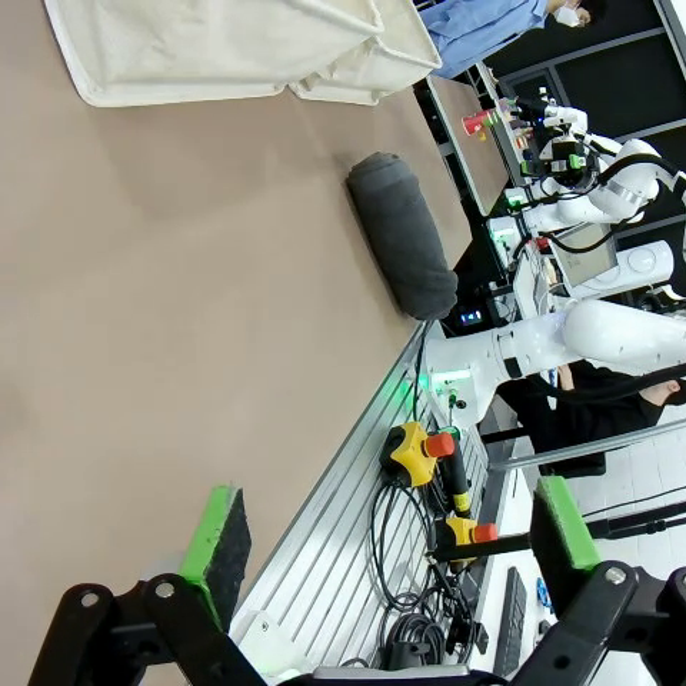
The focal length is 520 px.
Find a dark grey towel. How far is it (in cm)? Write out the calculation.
Pixel: (400, 229)
Opposite edges: (371, 156), (436, 319)
Size in pixels = sqrt((436 - 371)**2 + (319 - 156)**2) = 175 px
Real size ~ 21.2 cm
Depth = focal length * real size / size in pixels = 520 * 21.2 / 175 = 63.0 cm
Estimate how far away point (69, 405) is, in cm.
23.0
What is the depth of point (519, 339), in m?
0.973
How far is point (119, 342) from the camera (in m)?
0.270
